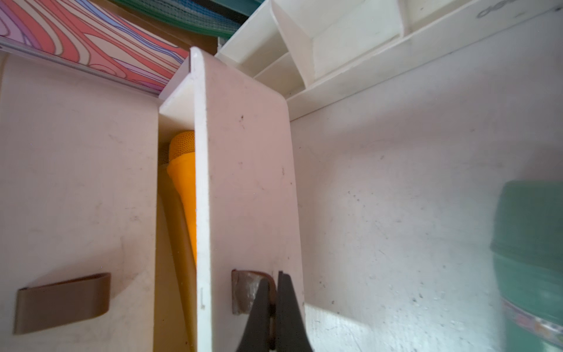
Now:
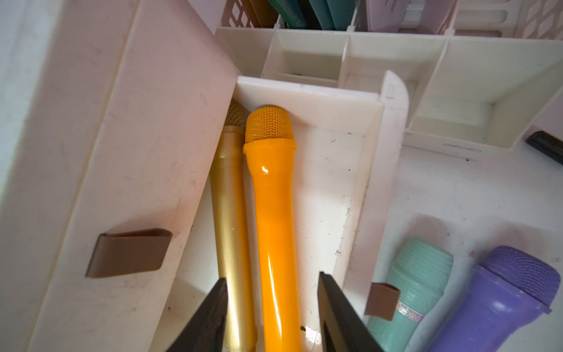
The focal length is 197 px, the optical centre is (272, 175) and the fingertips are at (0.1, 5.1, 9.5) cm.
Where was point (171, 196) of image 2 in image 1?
[108, 237]
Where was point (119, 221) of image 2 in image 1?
[41, 273]
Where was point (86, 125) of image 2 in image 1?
out of view
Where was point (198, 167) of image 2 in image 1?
[137, 201]
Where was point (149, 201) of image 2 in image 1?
[74, 247]
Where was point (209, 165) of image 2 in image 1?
[153, 196]
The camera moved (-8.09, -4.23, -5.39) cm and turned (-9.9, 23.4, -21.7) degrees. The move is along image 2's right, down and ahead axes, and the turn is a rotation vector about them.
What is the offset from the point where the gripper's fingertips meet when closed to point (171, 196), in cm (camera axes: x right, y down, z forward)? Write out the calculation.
Same point in image 1: (108, 237)
Lens distortion: small
With the camera's turn undone = (108, 237) rotated by (9.9, -23.4, 21.7) degrees = (-127, 101)
Parallax in x = -127 - 171 = -298 px
Pixels from centre = -127 - 272 = -399 px
Depth = (focal length × move right - pixels from centre × move ahead) / parallax = (197 × (-8.09) - (-399) × (-5.39)) / (-298) = (-1593.73 - 2150.61) / (-298) = -3744.34 / (-298) = 12.6 cm
Right of the camera = (x - centre x) × depth / focal length = (171 - 272) × 12.6 / 197 = -6.5 cm
Down from the camera = (y - centre y) × depth / focal length = (196 - 175) × 12.6 / 197 = 1.3 cm
Offset = (right, down, depth) - fingertips = (-6.5, 1.3, 12.6) - (0.1, 5.1, 9.5) = (-6.6, -3.8, 3.1) cm
If I closed now, would that point be between the fingertips? no
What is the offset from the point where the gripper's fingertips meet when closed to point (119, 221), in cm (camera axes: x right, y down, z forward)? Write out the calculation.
Same point in image 1: (41, 273)
Lens distortion: small
With the camera's turn undone = (41, 273) rotated by (9.9, -23.4, 21.7) degrees = (-391, 105)
Parallax in x = -391 - 119 = -510 px
Pixels from centre = -391 - 272 = -663 px
Depth = (focal length × move right - pixels from centre × move ahead) / parallax = (197 × (-8.09) - (-663) × (-5.39)) / (-510) = (-1593.73 - 3573.57) / (-510) = -5167.3 / (-510) = 10.1 cm
Right of the camera ≈ -7.9 cm
Down from the camera ≈ 2.2 cm
Offset = (right, down, depth) - fingertips = (-7.9, 2.2, 10.1) - (0.1, 5.1, 9.5) = (-8.0, -2.9, 0.6) cm
If I closed now, would that point be between the fingertips? no
